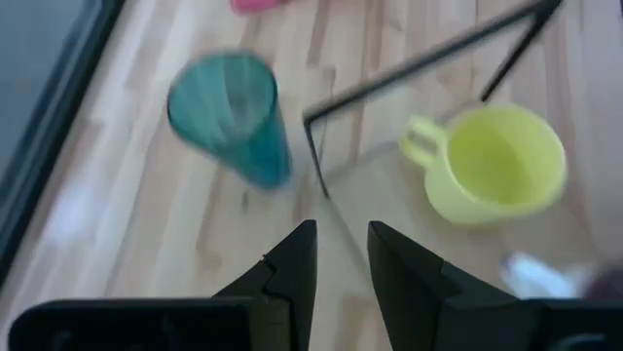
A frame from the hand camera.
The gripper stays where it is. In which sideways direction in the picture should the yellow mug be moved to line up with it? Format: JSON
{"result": "left"}
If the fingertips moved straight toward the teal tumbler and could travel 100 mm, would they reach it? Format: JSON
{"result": false}
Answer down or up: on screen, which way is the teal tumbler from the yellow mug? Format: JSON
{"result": "up"}
